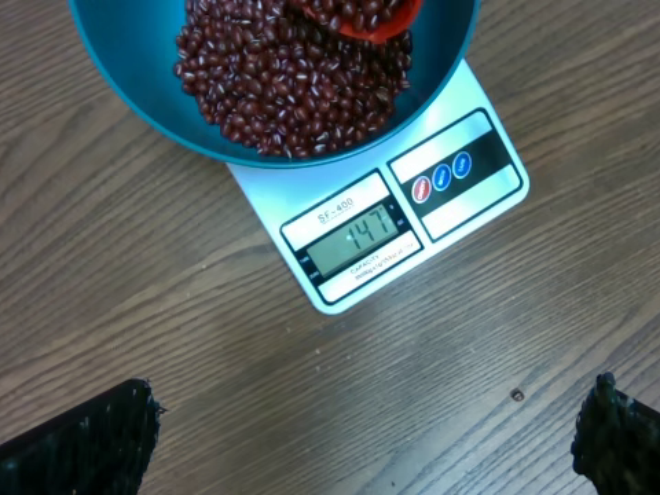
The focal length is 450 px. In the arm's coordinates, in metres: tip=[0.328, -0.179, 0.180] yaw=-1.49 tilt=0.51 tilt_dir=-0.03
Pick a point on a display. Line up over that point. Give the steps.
Display: at (369, 231)
Spot straight below the gripper: (354, 316)
Gap right in the image ≈ 0.007 m
Gap up in the image ≈ 0.052 m
Image right, in the arm's axes = (cos(yaw), sin(yaw)) = (cos(-1.49), sin(-1.49)) = (0.081, -0.997)
Image up, in the arm's axes = (-sin(yaw), cos(yaw)) = (0.997, 0.081)
Move = gap right * image right + gap up * image up = 0.007 * (0.081, -0.997) + 0.052 * (0.997, 0.081) = (0.052, -0.003) m
Target = tip + move = (0.328, -0.179) + (0.052, -0.003) = (0.380, -0.182) m
Length of the move = sqrt(0.052^2 + (-0.003)^2) = 0.052 m
Already lined up (within 0.02 m)? 0.052 >= 0.02, so no
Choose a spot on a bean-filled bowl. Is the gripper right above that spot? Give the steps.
Bean-filled bowl: at (274, 94)
Spot straight below the gripper: (354, 316)
Gap right in the image ≈ -0.043 m
Gap up in the image ≈ 0.115 m
Image right, in the arm's axes = (cos(yaw), sin(yaw)) = (cos(-1.49), sin(-1.49)) = (0.081, -0.997)
Image up, in the arm's axes = (-sin(yaw), cos(yaw)) = (0.997, 0.081)
Move = gap right * image right + gap up * image up = -0.043 * (0.081, -0.997) + 0.115 * (0.997, 0.081) = (0.111, 0.052) m
Target = tip + move = (0.328, -0.179) + (0.111, 0.052) = (0.439, -0.127) m
Length of the move = sqrt(0.111^2 + 0.052^2) = 0.123 m
Lined up (within 0.02 m)? 0.123 >= 0.02, so no
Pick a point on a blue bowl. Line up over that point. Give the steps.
Blue bowl: at (128, 28)
Spot straight below the gripper: (354, 316)
Gap right in the image ≈ -0.108 m
Gap up in the image ≈ 0.139 m
Image right, in the arm's axes = (cos(yaw), sin(yaw)) = (cos(-1.49), sin(-1.49)) = (0.081, -0.997)
Image up, in the arm's axes = (-sin(yaw), cos(yaw)) = (0.997, 0.081)
Move = gap right * image right + gap up * image up = -0.108 * (0.081, -0.997) + 0.139 * (0.997, 0.081) = (0.130, 0.119) m
Target = tip + move = (0.328, -0.179) + (0.130, 0.119) = (0.458, -0.060) m
Length of the move = sqrt(0.130^2 + 0.119^2) = 0.176 m
Already lined up (within 0.02 m)? 0.176 >= 0.02, so no
